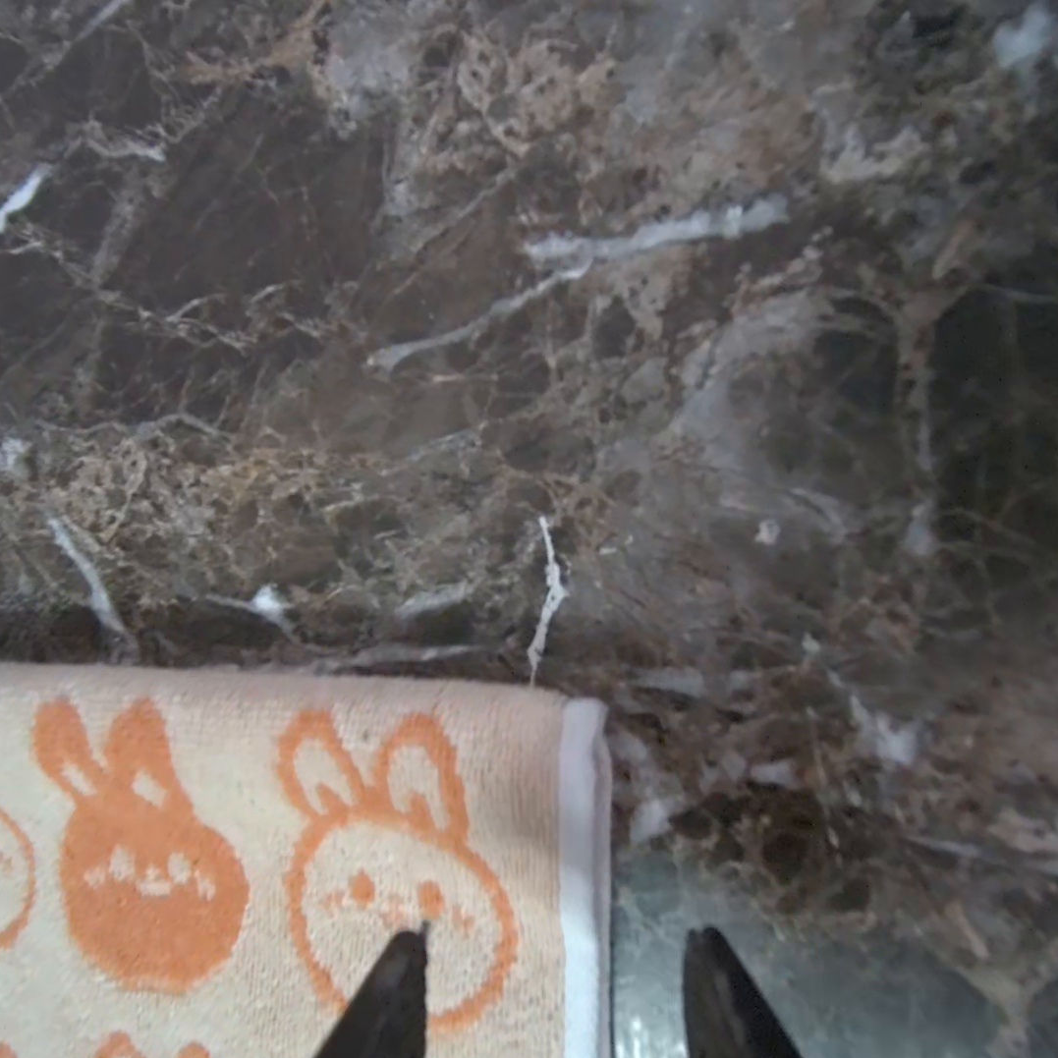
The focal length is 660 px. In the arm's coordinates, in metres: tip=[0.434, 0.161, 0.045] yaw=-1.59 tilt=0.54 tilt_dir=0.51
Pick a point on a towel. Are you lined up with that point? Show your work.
Towel: at (17, 906)
Spot straight below the gripper: (583, 891)
Offset right in the picture ≈ -0.140 m
Offset up in the picture ≈ -0.021 m
Picture right, in the arm's axes = (cos(yaw), sin(yaw)) = (cos(-1.59), sin(-1.59)) = (-0.019, -1.000)
Picture up, in the arm's axes = (-sin(yaw), cos(yaw)) = (1.000, -0.019)
Move = offset right × picture right + offset up × picture up = -0.140 × (-0.019, -1.000) + (-0.021) × (1.000, -0.019) = (-0.018, 0.140) m
New position = tip + move = (0.434, 0.161) + (-0.018, 0.140) = (0.416, 0.301) m
Length of the move = √((-0.018)² + 0.140²) = 0.141 m
Lined up (within 0.02 m)? 0.141 ≥ 0.02, so no
